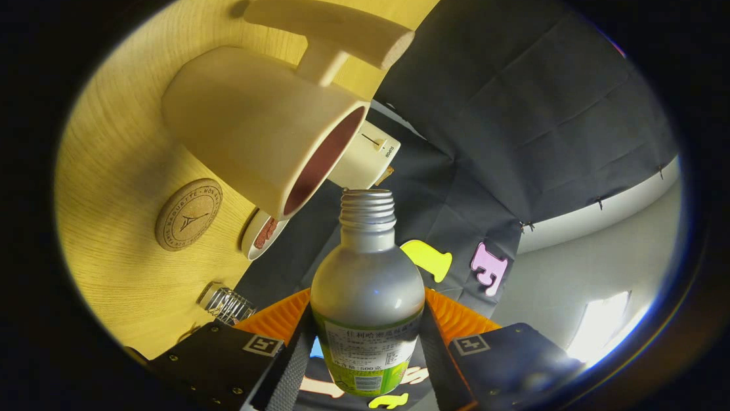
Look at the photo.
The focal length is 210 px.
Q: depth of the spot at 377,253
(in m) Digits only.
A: 0.100
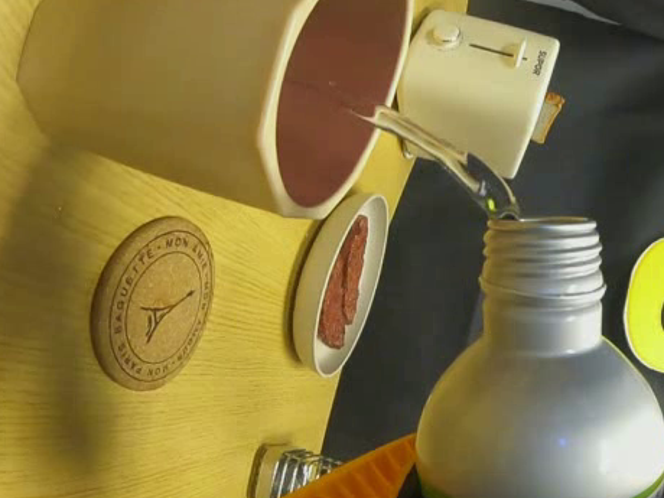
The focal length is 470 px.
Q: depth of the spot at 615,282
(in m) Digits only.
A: 0.682
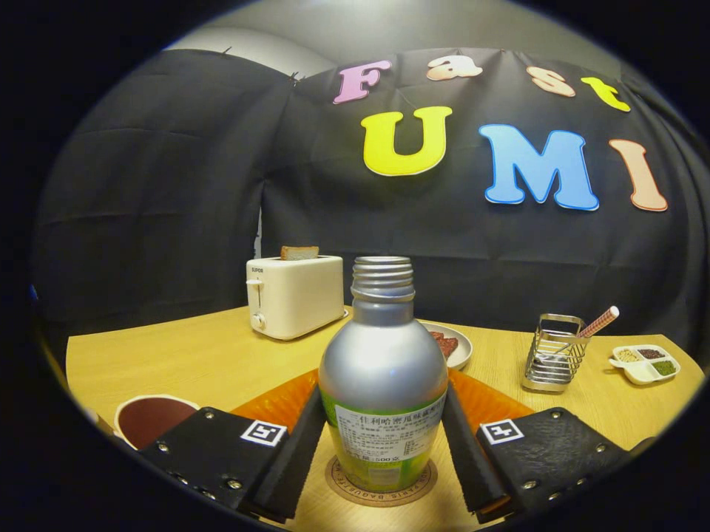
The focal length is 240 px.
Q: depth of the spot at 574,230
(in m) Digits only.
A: 0.407
